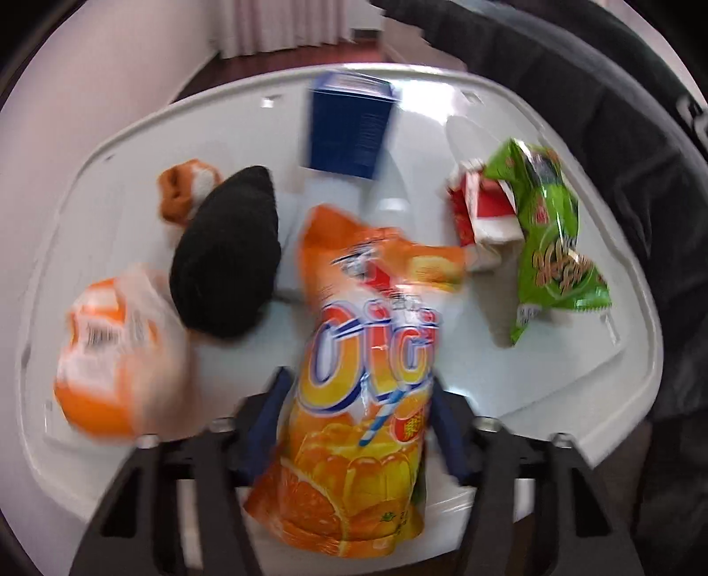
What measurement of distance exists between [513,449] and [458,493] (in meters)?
0.067

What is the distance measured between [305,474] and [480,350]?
106 mm

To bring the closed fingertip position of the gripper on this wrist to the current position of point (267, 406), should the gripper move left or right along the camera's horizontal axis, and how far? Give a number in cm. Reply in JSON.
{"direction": "left", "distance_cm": 3.1}

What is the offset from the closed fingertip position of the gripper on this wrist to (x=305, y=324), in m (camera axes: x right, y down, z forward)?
(-0.027, -0.028, 0.005)

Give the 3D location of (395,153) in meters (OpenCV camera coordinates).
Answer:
(0.029, -0.118, 0.183)

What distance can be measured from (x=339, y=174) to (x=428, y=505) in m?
0.204

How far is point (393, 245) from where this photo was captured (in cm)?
10.9

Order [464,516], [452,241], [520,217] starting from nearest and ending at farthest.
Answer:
[464,516]
[520,217]
[452,241]

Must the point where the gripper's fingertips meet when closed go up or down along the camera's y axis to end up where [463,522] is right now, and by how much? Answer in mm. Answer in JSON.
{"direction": "down", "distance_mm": 72}

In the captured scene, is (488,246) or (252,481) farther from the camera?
(488,246)

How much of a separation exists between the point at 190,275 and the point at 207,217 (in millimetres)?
26

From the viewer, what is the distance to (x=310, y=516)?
6.6 centimetres

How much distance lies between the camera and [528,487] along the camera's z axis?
105 mm

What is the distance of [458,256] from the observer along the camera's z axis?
112mm

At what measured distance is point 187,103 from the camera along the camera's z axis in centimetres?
21.1

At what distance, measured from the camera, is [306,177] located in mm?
170

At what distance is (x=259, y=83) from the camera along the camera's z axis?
0.221 m

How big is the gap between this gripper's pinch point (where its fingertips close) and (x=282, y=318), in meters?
0.050

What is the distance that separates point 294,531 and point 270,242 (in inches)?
4.45

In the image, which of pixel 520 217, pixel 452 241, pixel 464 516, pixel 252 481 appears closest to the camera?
pixel 252 481

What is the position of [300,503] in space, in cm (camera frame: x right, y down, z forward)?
(-1.8, 6.1, 6.8)

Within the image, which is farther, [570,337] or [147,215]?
[147,215]

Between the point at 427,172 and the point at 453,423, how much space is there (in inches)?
6.68

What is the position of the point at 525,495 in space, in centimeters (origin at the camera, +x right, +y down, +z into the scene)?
(9.5, 10.6, 10.4)

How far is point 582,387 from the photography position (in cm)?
12.5

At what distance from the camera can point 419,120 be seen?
0.667 feet

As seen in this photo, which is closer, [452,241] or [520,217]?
[520,217]
